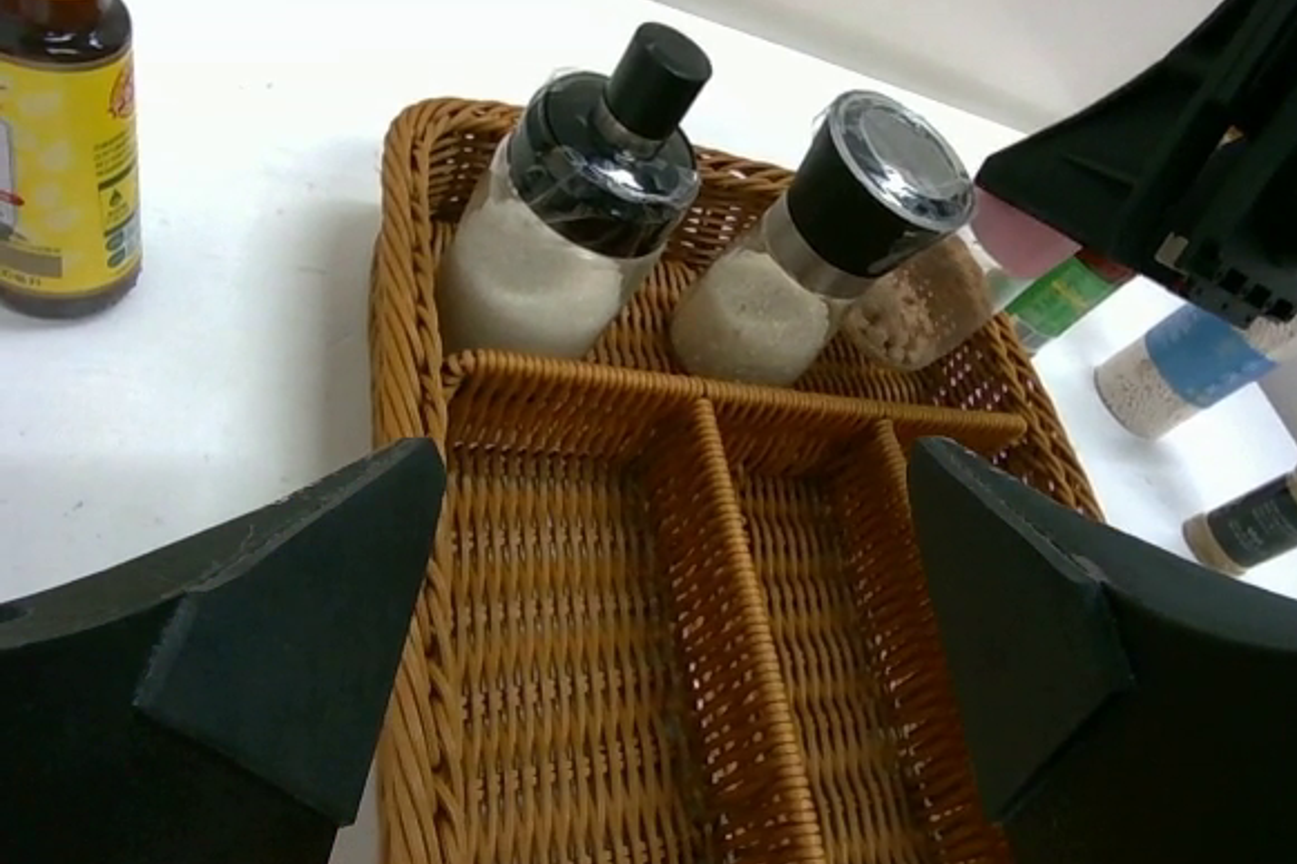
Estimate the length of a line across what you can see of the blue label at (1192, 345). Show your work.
Actual span: about 5.5 cm
Endpoints: (1167, 320), (1237, 390)
Span in the image = sqrt((1237 - 1167)^2 + (390 - 320)^2) = 99 px
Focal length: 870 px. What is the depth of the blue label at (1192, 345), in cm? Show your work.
Depth = focal length * actual span / span in the image = 870 * 5.5 / 99 = 48.3 cm
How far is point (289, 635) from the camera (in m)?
0.10
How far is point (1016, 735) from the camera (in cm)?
10.0
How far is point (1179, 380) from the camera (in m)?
0.52
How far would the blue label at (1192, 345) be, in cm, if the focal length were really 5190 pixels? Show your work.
Depth = focal length * actual span / span in the image = 5190 * 5.5 / 99 = 288.3 cm
